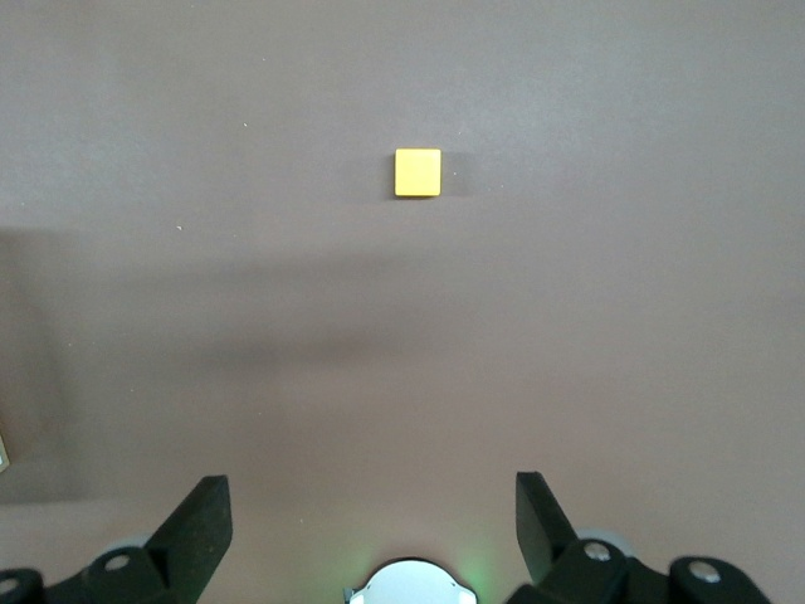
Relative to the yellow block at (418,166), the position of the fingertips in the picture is lower.
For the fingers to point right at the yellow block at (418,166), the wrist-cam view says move up.
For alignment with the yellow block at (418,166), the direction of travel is right.
